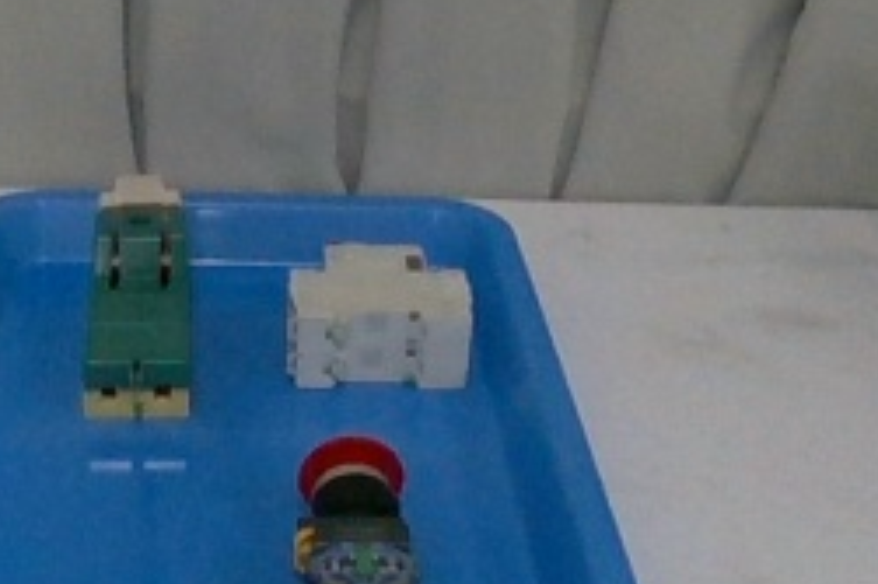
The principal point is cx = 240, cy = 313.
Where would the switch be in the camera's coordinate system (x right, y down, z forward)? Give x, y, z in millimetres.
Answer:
(-42, -4, 595)
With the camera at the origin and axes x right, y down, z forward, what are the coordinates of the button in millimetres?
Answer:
(38, 75, 459)
